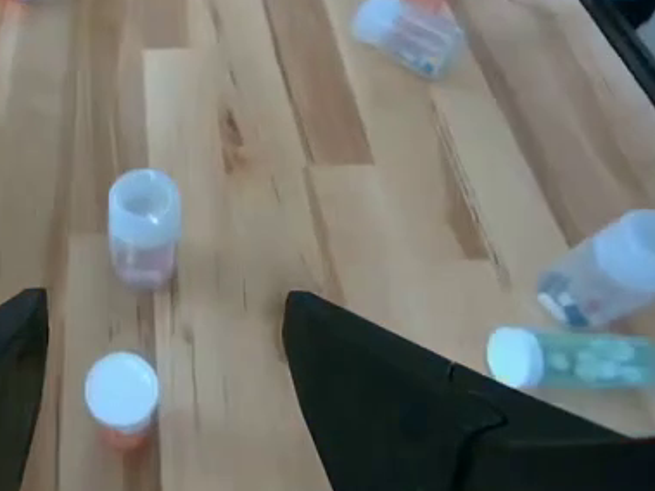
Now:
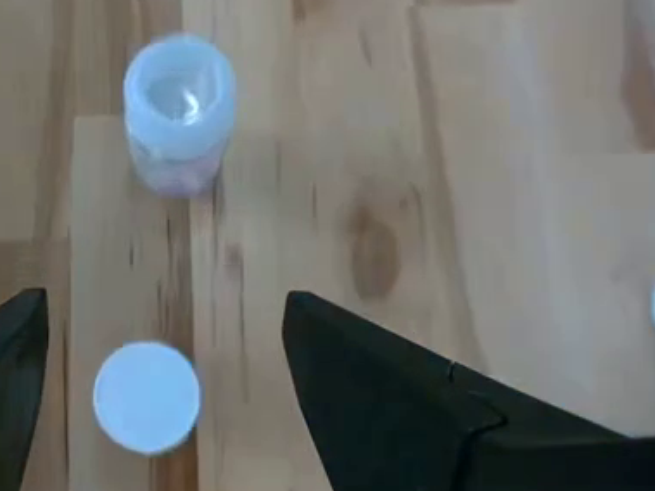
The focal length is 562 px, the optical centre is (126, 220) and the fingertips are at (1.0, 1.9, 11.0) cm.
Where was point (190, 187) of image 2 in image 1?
[154, 283]
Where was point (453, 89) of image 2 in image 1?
[337, 219]
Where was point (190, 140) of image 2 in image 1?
[155, 233]
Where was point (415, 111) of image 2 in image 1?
[313, 234]
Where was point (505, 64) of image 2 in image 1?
[370, 203]
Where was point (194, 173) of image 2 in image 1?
[157, 271]
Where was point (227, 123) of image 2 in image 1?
[177, 231]
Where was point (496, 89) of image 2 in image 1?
[366, 219]
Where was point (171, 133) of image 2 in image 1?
[142, 228]
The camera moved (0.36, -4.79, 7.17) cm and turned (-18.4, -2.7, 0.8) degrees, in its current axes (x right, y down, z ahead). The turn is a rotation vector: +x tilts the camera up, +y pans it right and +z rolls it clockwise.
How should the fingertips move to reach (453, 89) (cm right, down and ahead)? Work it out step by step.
Same point in image 1: (337, 219)
Lens distortion: small
Corrected for the turn = (337, 219) rotated by (18.4, 2.7, -0.8) degrees = (379, 26)
Parallax in x = 379 - 453 = -74 px
Pixels from centre = 379 - 126 = 253 px
Depth = (focal length · move right - pixels from centre · move ahead) / parallax = (562 · 0.36 - 253 · 7.17) / (-74) = (202.32 - 1814.01) / (-74) = -1611.69 / (-74) = 21.8 cm
Right of the camera ≈ 12.8 cm
Down from the camera ≈ -5.2 cm
From the fingertips = (right, down, depth) - fingertips = (12.8, -5.2, 21.8) - (1.0, 1.9, 11.0) = (11.8, -7.1, 10.8) cm
Between the fingers? no
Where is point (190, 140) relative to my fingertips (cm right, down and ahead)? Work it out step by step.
Same point in image 1: (155, 233)
Lens distortion: small
Corrected for the turn = (155, 233) rotated by (18.4, 2.7, -0.8) degrees = (183, 46)
Parallax in y = 46 - 140 = -94 px
Pixels from centre = 46 - 220 = -174 px
Depth = (focal length · move down - pixels from centre · move ahead) / parallax = (562 · (-4.79) - (-174) · 7.17) / (-94) = (-2691.98 - (-1247.58)) / (-94) = -1444.4 / (-94) = 15.4 cm
Right of the camera = (x - centre x) · depth / focal length = (190 - 126) · 15.4 / 562 = 1.8 cm
Down from the camera = (y - centre y) · depth / focal length = (140 - 220) · 15.4 / 562 = -2.2 cm
From the fingertips = (right, down, depth) - fingertips = (1.8, -2.2, 15.4) - (1.0, 1.9, 11.0) = (0.8, -4.1, 4.4) cm
Between the fingers? no
